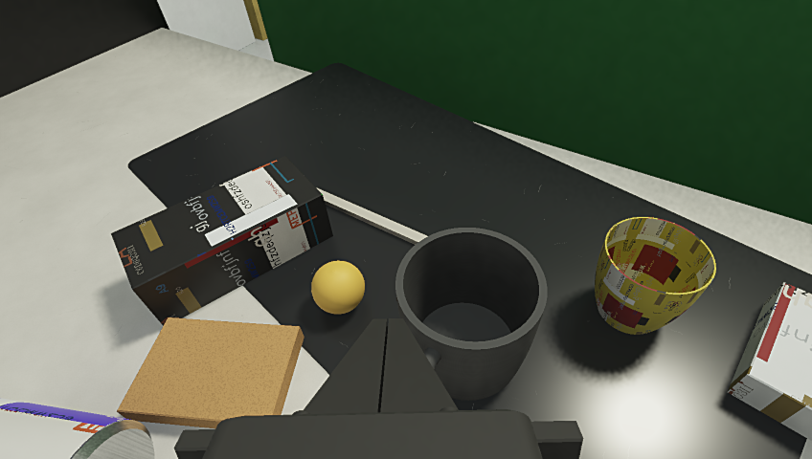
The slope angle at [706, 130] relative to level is 90 degrees.
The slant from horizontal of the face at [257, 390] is 0 degrees.
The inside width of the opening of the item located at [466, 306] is 0.080 metres.
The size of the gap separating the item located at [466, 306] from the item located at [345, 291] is 0.040 metres.
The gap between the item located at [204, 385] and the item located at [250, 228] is 0.006 metres.
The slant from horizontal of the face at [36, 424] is 35 degrees.
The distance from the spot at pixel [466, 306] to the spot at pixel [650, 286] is 0.141 metres.
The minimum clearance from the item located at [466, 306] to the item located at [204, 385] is 0.078 metres.
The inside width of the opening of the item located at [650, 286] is 0.064 metres.
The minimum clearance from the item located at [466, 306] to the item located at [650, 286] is 0.051 metres.
